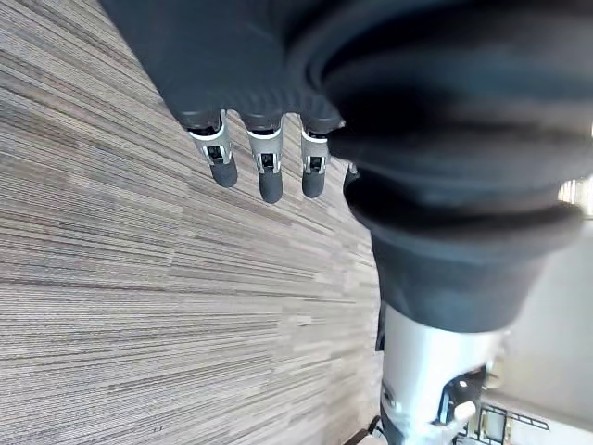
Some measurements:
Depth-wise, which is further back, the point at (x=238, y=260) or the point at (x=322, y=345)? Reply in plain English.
When the point at (x=238, y=260) and the point at (x=322, y=345) are compared by camera distance, the farther is the point at (x=322, y=345).

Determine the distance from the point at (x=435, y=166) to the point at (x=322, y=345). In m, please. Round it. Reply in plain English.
Measured in 3D, the distance from the point at (x=435, y=166) to the point at (x=322, y=345) is 1.39 meters.

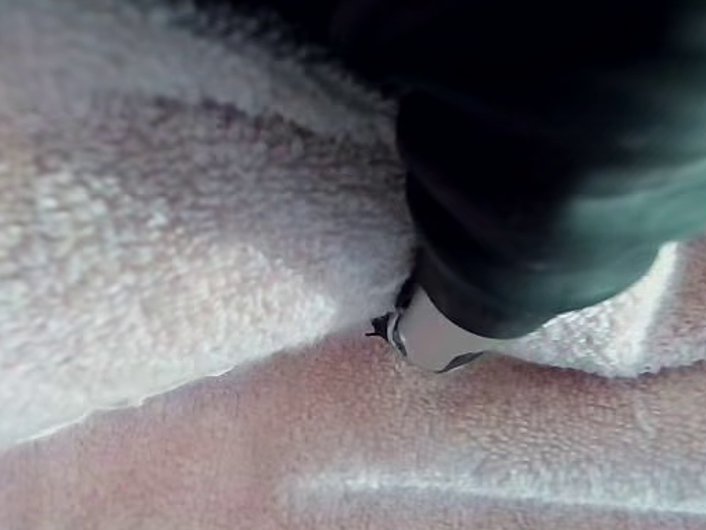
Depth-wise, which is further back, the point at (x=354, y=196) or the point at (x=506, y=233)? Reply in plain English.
When the point at (x=354, y=196) and the point at (x=506, y=233) are compared by camera distance, the farther is the point at (x=354, y=196).

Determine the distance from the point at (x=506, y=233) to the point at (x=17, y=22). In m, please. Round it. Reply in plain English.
Measured in 3D, the distance from the point at (x=506, y=233) to the point at (x=17, y=22) is 0.09 meters.

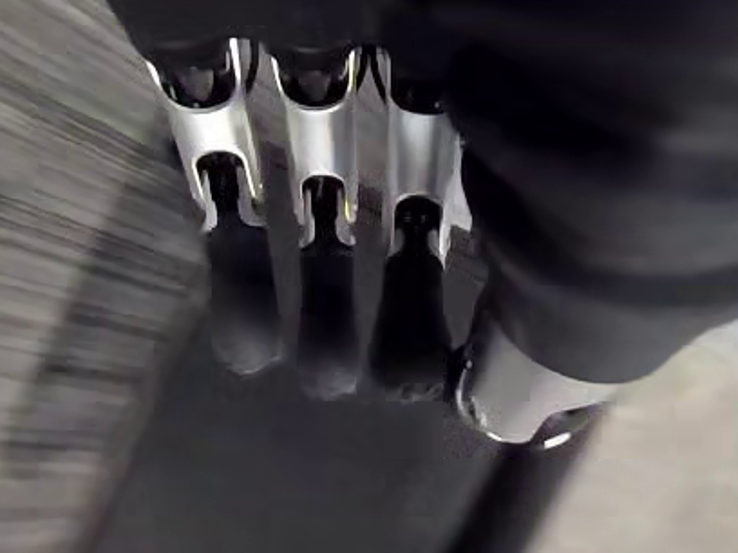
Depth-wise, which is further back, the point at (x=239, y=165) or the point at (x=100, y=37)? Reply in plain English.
When the point at (x=239, y=165) and the point at (x=100, y=37) are compared by camera distance, the farther is the point at (x=100, y=37).

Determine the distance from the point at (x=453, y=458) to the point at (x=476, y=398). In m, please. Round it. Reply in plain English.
Measured in 3D, the distance from the point at (x=453, y=458) to the point at (x=476, y=398) is 0.27 meters.

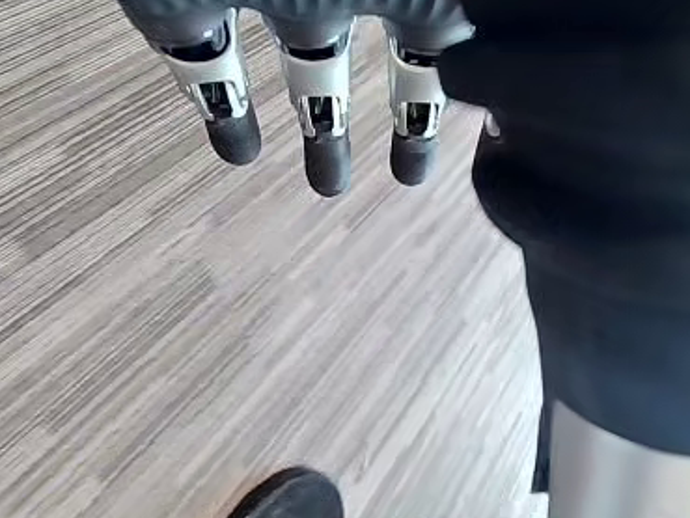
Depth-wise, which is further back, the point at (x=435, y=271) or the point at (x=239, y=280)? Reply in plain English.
When the point at (x=435, y=271) and the point at (x=239, y=280) are compared by camera distance, the farther is the point at (x=435, y=271).

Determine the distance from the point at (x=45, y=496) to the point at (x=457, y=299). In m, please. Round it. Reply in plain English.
Measured in 3D, the distance from the point at (x=45, y=496) to the point at (x=457, y=299) is 1.01 meters.

